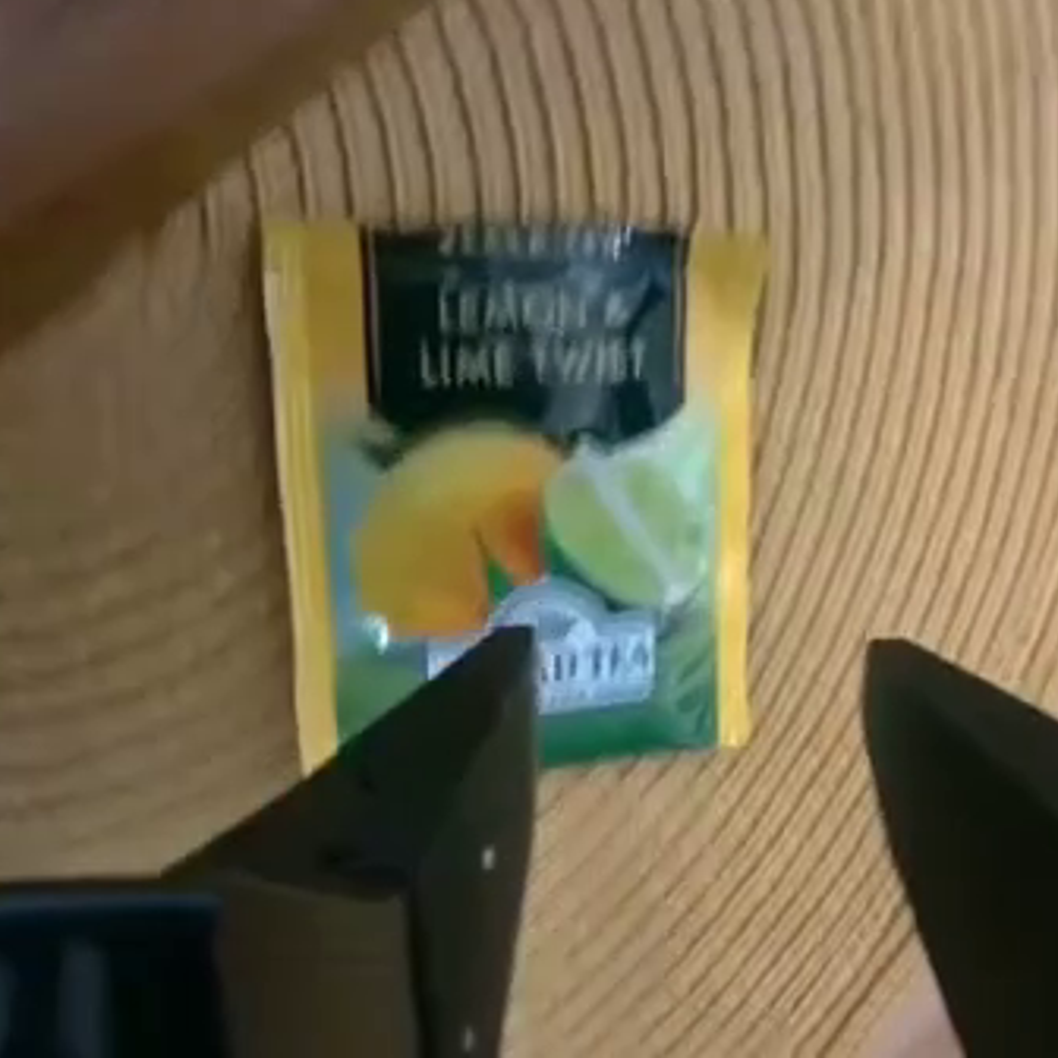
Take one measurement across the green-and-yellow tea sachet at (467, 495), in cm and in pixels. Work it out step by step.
Actual span ≈ 6.6 cm
Edge pixels: (281, 495), (747, 495)
Span in pixels = 747 - 281 = 466 px
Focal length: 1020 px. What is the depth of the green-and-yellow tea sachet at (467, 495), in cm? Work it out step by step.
Depth = focal length × actual span / span in pixels = 1020 × 6.6 / 466 = 14.4 cm
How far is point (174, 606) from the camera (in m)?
0.127
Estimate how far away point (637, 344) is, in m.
0.143
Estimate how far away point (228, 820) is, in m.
0.133
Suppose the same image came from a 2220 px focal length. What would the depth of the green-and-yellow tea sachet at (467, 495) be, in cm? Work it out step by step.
Depth = focal length × actual span / span in pixels = 2220 × 6.6 / 466 = 31.4 cm
